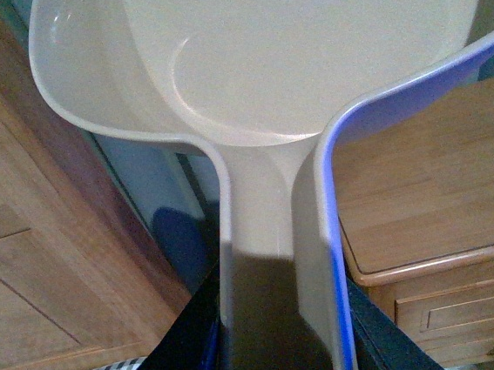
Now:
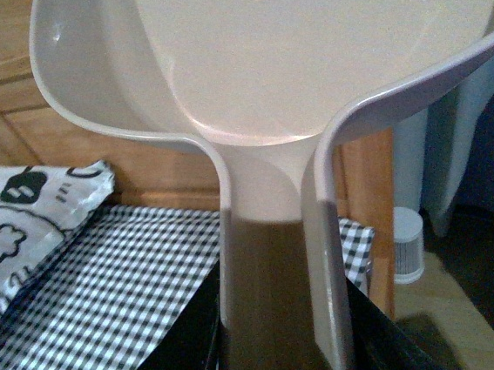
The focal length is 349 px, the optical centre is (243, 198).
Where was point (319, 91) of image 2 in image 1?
[316, 93]
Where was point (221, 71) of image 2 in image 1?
[219, 73]
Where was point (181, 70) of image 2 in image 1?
[179, 73]
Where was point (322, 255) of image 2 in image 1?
moved
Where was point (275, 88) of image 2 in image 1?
[273, 90]
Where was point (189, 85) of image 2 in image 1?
[187, 87]
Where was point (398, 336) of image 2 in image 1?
on the gripper
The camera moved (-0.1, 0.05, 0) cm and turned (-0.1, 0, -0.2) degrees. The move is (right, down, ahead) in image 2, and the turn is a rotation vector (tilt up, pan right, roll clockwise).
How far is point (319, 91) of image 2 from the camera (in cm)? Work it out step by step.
Same point in image 1: (316, 93)
Lens distortion: small
With the camera's turn undone = (316, 93) rotated by (0.1, 0, 0.2) degrees = (316, 93)
Parallax in x = 316 − 319 = -3 px, too small to triangulate
Estimated depth ≈ 16.5 cm
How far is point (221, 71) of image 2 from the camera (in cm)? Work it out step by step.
Same point in image 1: (219, 73)
Lens distortion: small
With the camera's turn undone = (219, 73) rotated by (0.1, 0, 0.2) degrees = (219, 72)
Parallax in x = 219 − 221 = -2 px, too small to triangulate
Estimated depth ≈ 18.7 cm
